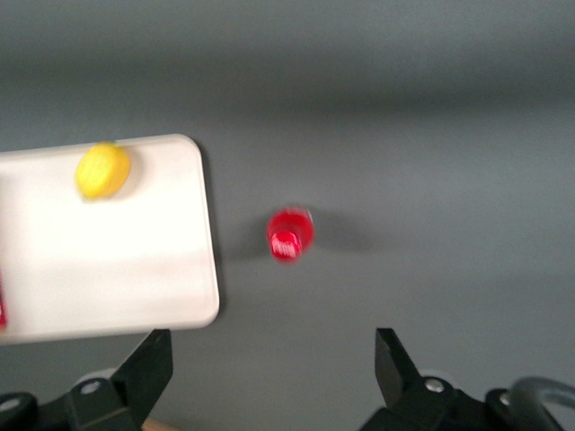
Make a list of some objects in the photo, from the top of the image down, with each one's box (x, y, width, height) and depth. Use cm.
white tray: [0, 135, 219, 208], 47.5 cm
yellow lemon: [75, 142, 55, 56], 42.3 cm

